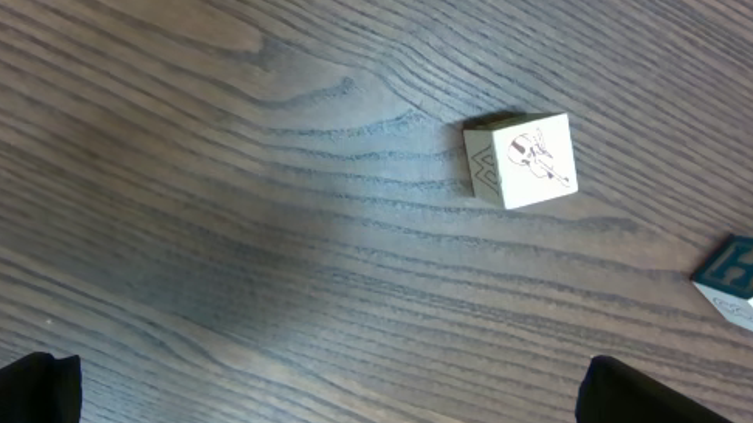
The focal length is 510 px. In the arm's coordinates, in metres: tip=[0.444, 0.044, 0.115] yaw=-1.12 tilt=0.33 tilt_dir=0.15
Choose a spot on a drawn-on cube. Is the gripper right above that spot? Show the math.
Drawn-on cube: pixel (747, 279)
Where the gripper would land: (278, 245)
Gap right in the image ≈ 0.201 m
Gap up in the image ≈ -0.013 m
Image right, in the arm's axes = (cos(yaw), sin(yaw)) = (cos(-1.12), sin(-1.12)) = (0.436, -0.900)
Image up, in the arm's axes = (-sin(yaw), cos(yaw)) = (0.900, 0.436)
Move = gap right * image right + gap up * image up = 0.201 * (0.436, -0.900) + (-0.013) * (0.900, 0.436) = (0.076, -0.187) m
Target = tip + move = (0.444, 0.044) + (0.076, -0.187) = (0.520, -0.143) m
Distance to move = sqrt(0.076^2 + (-0.187)^2) = 0.202 m
Lined up (within 0.02 m)? 0.202 >= 0.02, so no
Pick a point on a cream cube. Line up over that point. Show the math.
Cream cube: pixel (519, 149)
Where the gripper would land: (278, 245)
Gap right in the image ≈ 0.088 m
Gap up in the image ≈ 0.043 m
Image right, in the arm's axes = (cos(yaw), sin(yaw)) = (cos(-1.12), sin(-1.12)) = (0.436, -0.900)
Image up, in the arm's axes = (-sin(yaw), cos(yaw)) = (0.900, 0.436)
Move = gap right * image right + gap up * image up = 0.088 * (0.436, -0.900) + 0.043 * (0.900, 0.436) = (0.077, -0.060) m
Target = tip + move = (0.444, 0.044) + (0.077, -0.060) = (0.521, -0.016) m
Distance to move = sqrt(0.077^2 + (-0.060)^2) = 0.098 m
Lined up before moving (within 0.02 m)? 0.098 >= 0.02, so no
